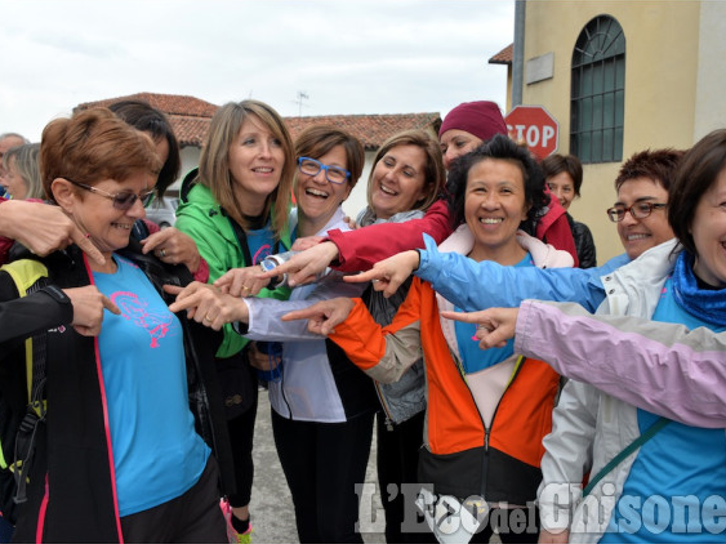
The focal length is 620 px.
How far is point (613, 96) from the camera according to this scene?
10588mm

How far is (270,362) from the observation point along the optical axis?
8.89 ft

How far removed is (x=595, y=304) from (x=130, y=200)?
1546mm

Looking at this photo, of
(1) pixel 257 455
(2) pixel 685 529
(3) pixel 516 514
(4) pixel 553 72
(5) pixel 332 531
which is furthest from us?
(4) pixel 553 72

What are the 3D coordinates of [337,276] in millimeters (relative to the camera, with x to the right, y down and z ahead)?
(-101, 18, 2428)

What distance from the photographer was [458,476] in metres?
2.16

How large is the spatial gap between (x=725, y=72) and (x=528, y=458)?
25.5ft

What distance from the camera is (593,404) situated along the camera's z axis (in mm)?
1789

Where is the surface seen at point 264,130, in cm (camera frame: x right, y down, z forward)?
(-42, -61, 268)

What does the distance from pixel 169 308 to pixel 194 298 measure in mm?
83

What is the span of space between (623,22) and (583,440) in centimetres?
1004

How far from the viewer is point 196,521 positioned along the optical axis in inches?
80.3

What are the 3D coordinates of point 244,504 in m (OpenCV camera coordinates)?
(-0.63, 1.24, 3.31)

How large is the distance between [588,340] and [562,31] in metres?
11.3

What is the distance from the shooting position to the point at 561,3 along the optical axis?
11.5 m

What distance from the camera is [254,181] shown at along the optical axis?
2.64 meters

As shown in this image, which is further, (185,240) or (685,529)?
(185,240)

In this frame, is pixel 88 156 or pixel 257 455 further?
pixel 257 455

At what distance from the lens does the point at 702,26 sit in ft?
27.1

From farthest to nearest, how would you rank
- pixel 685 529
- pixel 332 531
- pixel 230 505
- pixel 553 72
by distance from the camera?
pixel 553 72, pixel 230 505, pixel 332 531, pixel 685 529

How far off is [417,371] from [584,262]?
186 cm

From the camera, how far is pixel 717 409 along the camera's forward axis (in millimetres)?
1489

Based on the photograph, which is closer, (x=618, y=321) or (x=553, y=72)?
(x=618, y=321)
